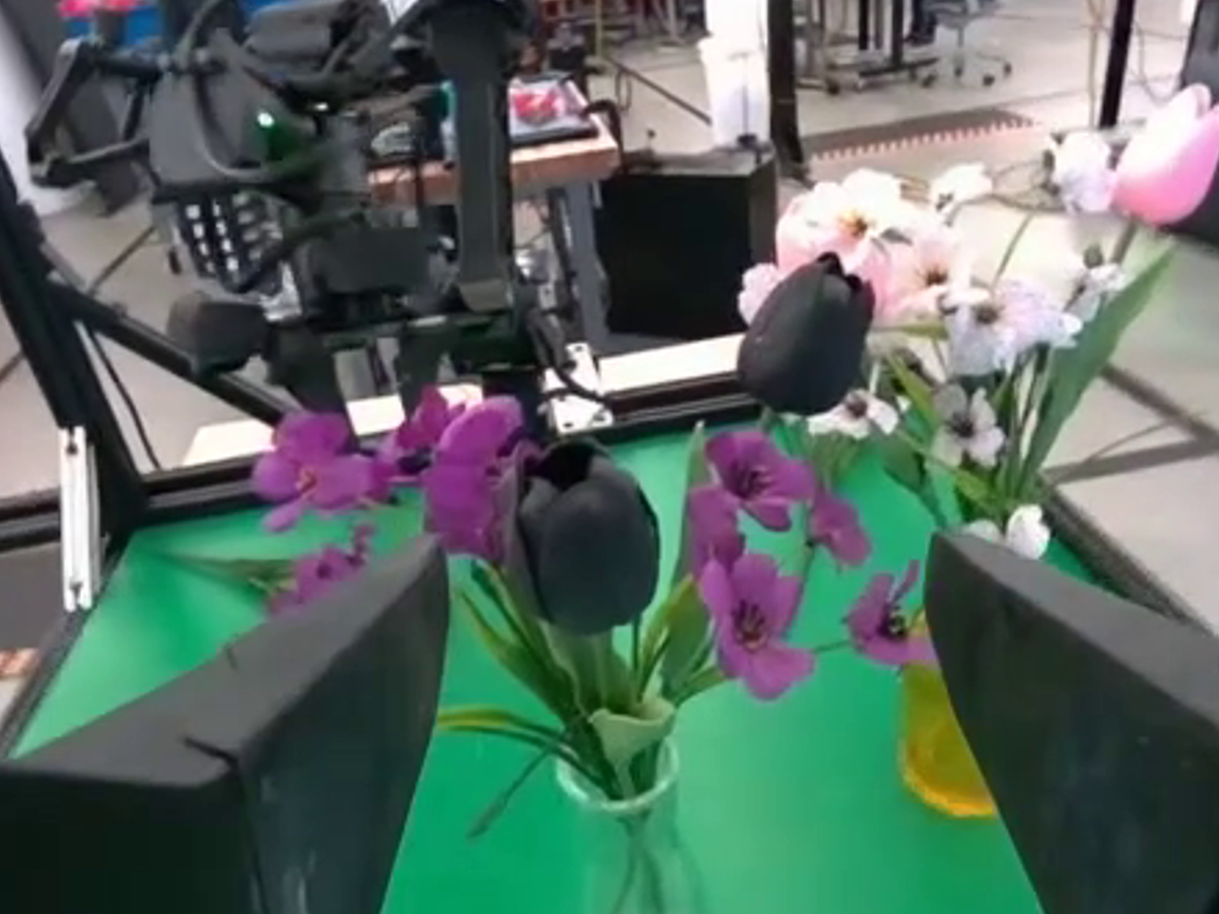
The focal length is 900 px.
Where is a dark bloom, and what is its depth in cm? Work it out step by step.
Position in the image: (799, 358)
Opposite edges: (761, 400), (860, 281)
Apparent size = sqrt((860 - 761)^2 + (400 - 281)^2) = 155 px
Actual size: about 4.3 cm
Depth = focal length * actual size / apparent size = 900 * 4.3 / 155 = 25.0 cm
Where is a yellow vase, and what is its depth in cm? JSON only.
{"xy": [940, 771], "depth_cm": 45.1}
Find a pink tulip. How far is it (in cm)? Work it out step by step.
Position in the image: (1167, 162)
Opposite edges: (1134, 138), (1213, 170)
Apparent size = sqrt((1213 - 1134)^2 + (170 - 138)^2) = 85 px
Actual size: about 3.1 cm
Depth = focal length * actual size / apparent size = 900 * 3.1 / 85 = 32.8 cm
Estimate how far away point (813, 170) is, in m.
4.307
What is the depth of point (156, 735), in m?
0.062
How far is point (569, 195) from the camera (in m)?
2.226
